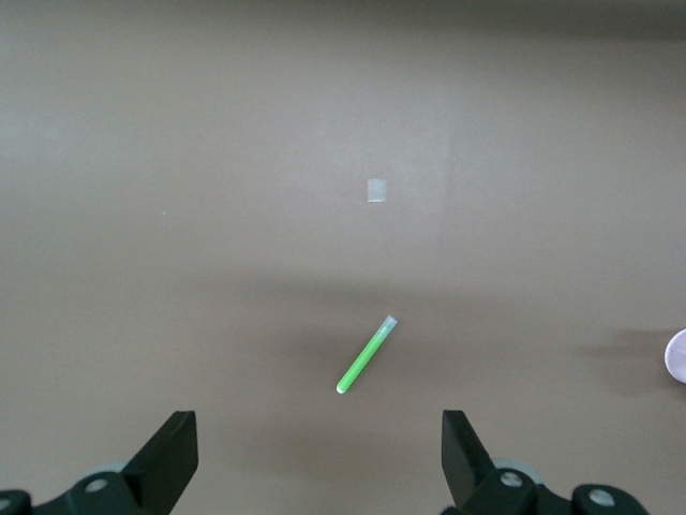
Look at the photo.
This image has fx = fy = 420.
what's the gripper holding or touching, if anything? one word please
nothing

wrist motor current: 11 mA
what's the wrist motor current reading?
11 mA

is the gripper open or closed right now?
it's open

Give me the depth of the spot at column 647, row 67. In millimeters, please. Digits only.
508

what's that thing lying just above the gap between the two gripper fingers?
a thin green stick with a pale tip

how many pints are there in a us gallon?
there are 8 pints in a us gallon.

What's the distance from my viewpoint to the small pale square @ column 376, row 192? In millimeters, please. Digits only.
558

